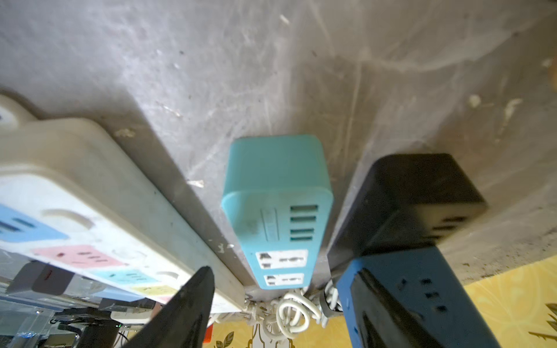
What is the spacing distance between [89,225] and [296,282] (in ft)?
0.516

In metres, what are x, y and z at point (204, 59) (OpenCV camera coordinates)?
(-0.025, -0.035, 0.066)

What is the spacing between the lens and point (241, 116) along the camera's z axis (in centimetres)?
8.2

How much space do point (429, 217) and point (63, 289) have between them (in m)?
0.316

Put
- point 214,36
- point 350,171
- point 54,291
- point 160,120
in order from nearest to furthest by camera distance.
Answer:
point 214,36
point 160,120
point 350,171
point 54,291

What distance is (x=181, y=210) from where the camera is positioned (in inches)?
5.35

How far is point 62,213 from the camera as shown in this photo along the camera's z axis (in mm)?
74

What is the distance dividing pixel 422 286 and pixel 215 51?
15.3cm

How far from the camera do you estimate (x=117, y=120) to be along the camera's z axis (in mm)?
80

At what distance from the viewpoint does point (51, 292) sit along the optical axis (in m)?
0.184

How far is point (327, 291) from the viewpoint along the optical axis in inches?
11.43

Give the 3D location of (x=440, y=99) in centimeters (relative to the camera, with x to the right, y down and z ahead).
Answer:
(6.6, -2.7, 7.9)

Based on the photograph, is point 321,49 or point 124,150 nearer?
point 321,49

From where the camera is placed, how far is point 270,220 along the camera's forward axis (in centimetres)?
9.3

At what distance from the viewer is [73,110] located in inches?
2.99

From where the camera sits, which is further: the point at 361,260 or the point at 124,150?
the point at 361,260

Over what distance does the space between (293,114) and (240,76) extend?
0.99 inches

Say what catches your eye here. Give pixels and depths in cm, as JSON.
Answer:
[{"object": "black strip", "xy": [421, 187], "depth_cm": 9.4}, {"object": "teal strip", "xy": [277, 168], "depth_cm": 8.2}]
